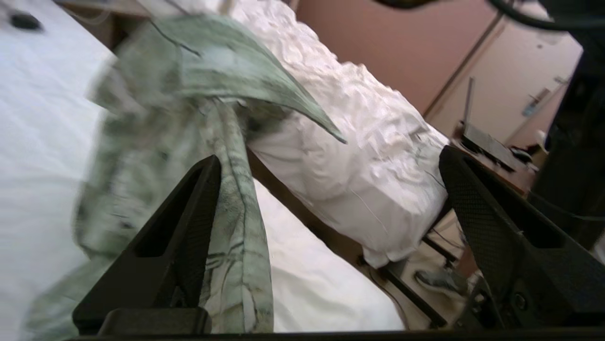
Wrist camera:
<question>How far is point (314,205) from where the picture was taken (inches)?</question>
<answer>Approximately 47.0 in.</answer>
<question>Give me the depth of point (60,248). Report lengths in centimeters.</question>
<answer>Approximately 41.0 cm.</answer>
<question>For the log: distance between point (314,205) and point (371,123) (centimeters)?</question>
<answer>Approximately 38.0 cm.</answer>
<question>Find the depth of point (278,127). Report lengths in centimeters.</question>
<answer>Approximately 122.7 cm.</answer>
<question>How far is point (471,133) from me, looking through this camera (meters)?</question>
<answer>Approximately 1.280 m.</answer>
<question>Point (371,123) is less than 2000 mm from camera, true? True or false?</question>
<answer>True.</answer>
